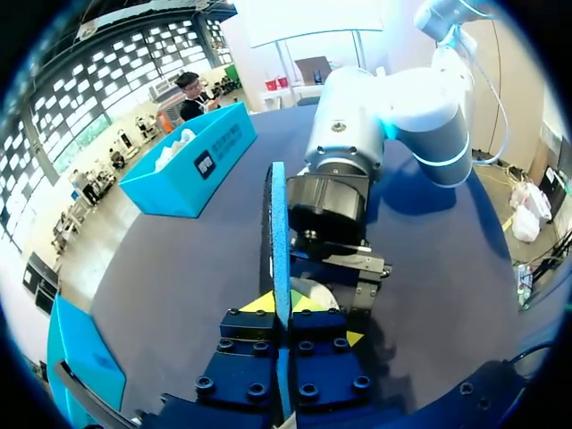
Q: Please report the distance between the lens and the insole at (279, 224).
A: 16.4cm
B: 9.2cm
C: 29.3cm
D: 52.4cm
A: B
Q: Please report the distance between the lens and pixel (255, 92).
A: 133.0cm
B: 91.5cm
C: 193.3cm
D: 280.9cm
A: C
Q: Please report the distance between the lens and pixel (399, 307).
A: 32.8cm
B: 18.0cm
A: B
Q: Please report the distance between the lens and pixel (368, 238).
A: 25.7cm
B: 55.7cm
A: A
